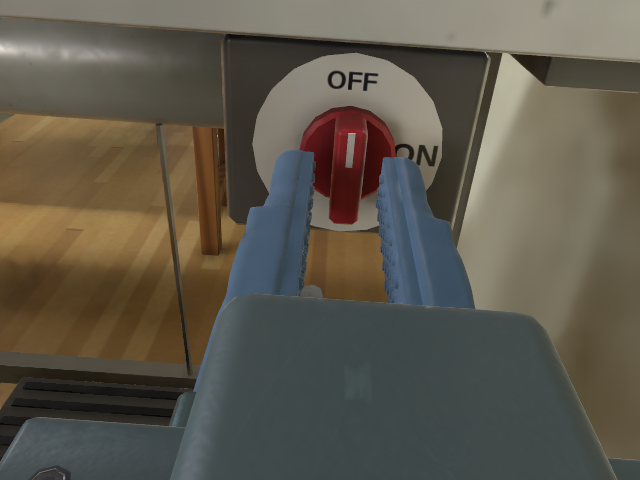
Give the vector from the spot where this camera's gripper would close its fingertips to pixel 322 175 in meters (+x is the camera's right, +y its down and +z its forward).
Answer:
(-0.007, -0.003, 0.020)

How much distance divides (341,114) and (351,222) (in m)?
0.035

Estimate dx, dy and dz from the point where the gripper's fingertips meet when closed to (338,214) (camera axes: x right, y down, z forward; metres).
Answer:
(-0.002, 0.011, 0.009)

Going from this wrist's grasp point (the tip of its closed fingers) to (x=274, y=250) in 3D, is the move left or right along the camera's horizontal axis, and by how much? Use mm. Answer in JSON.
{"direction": "left", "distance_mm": 18}

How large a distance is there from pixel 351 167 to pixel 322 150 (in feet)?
0.066

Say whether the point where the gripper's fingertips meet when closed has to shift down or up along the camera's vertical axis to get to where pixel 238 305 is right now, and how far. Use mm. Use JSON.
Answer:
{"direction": "down", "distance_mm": 25}

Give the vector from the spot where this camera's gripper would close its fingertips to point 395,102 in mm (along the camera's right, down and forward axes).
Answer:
(17, -27, 14)

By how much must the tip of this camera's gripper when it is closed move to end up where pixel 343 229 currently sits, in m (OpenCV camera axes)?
(0.001, 0.015, 0.041)

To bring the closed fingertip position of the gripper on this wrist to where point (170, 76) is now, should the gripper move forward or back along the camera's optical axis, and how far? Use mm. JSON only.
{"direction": "forward", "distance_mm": 335}

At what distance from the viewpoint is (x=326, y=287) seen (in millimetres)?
1227

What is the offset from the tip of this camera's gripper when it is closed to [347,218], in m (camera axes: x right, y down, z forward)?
(0.001, 0.012, 0.009)

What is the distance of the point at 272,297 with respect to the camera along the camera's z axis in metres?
0.051

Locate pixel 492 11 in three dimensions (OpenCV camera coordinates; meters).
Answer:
(0.051, -0.068, 0.159)

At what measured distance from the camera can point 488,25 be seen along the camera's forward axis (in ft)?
0.528

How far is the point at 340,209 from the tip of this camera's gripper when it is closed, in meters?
0.012

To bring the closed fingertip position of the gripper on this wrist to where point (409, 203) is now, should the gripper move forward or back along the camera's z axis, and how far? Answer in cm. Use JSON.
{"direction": "back", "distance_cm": 3.1}

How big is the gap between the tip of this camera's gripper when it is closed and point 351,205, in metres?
0.011

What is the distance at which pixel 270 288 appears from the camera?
0.103 meters

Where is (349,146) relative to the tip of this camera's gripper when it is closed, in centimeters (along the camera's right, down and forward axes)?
(0.1, -0.9, -0.5)

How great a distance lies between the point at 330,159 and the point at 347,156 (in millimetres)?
20
